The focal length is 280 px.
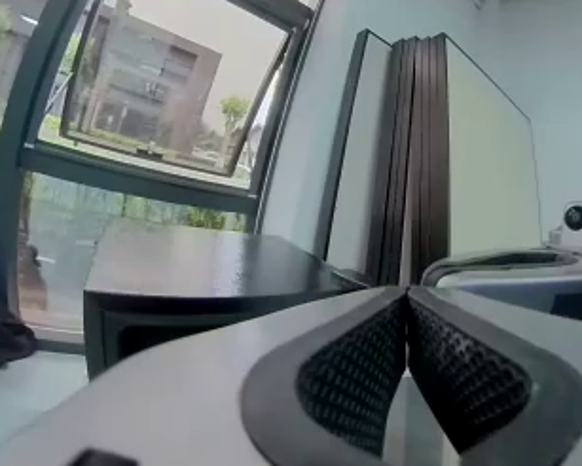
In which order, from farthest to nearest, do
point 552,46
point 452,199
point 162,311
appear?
point 552,46 → point 452,199 → point 162,311

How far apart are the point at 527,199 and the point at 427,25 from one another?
1.004m

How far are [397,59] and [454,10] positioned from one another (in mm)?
808

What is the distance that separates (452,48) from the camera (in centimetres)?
68.9

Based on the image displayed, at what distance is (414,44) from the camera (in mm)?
790

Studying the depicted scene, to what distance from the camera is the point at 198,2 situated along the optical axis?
3.186 ft

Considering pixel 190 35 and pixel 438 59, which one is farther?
pixel 190 35

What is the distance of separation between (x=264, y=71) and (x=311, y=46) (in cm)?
24.4

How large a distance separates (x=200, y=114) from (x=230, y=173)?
10.54 inches

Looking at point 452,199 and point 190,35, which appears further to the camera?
point 190,35

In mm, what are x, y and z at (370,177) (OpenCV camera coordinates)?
(266, -188, 951)

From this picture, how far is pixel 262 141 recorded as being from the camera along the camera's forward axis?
1156mm

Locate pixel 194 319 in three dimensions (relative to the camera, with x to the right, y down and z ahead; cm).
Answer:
(-10.8, 9.5, 33.8)

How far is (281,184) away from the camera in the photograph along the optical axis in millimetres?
1087

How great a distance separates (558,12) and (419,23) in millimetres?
923

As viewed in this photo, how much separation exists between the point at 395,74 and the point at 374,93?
4.19 inches

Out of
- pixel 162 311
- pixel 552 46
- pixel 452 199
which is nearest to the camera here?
pixel 162 311

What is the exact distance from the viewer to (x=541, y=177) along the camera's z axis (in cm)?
102.6

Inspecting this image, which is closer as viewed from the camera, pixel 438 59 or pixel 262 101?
pixel 438 59

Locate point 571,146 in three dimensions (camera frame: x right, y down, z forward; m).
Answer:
(1.308, -0.349, 0.877)

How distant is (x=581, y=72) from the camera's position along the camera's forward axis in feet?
2.516

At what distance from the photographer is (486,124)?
780mm

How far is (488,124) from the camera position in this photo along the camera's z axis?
0.789m
